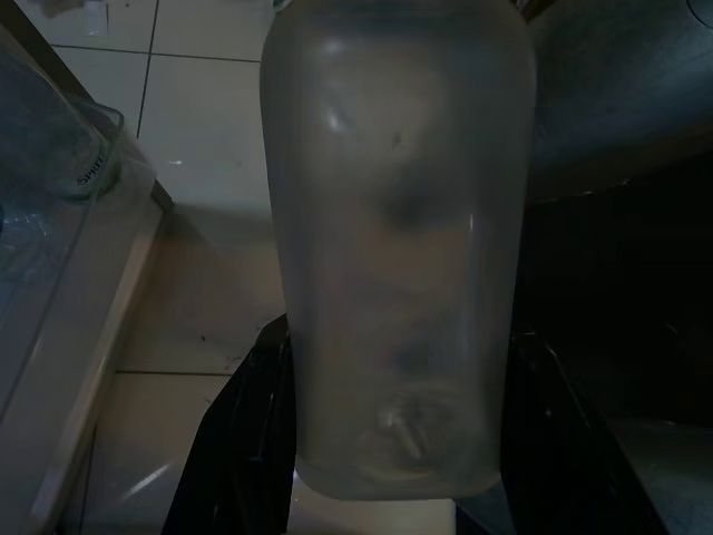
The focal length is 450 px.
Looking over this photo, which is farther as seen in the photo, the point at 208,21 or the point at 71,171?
the point at 208,21

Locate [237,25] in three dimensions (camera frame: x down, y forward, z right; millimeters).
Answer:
(-461, 834, -227)

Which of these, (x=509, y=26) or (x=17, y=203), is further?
(x=17, y=203)

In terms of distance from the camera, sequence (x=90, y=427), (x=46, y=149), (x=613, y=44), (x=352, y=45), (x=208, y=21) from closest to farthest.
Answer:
(x=352, y=45), (x=613, y=44), (x=46, y=149), (x=90, y=427), (x=208, y=21)

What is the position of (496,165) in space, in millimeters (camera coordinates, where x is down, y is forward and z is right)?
(-16, 70, 22)

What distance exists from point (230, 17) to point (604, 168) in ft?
2.719

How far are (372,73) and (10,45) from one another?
33.1 cm

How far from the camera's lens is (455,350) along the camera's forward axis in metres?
0.078

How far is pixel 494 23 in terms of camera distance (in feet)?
0.217

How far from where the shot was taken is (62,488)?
584 millimetres

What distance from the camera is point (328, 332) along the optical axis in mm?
79

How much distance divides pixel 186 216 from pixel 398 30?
75.8 cm

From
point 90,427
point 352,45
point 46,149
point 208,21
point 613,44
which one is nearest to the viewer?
point 352,45

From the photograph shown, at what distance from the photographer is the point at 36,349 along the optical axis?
0.993 ft

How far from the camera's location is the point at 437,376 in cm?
7.9

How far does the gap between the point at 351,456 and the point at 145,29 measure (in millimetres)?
949

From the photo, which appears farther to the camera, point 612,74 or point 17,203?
point 17,203

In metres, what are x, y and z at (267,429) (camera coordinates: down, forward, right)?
(0.025, 0.069, -0.014)

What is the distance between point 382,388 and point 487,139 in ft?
0.152

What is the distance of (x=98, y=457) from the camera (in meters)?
0.632

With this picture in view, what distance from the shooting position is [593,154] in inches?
8.69

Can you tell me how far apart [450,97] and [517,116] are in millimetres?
12

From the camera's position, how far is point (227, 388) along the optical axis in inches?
3.03
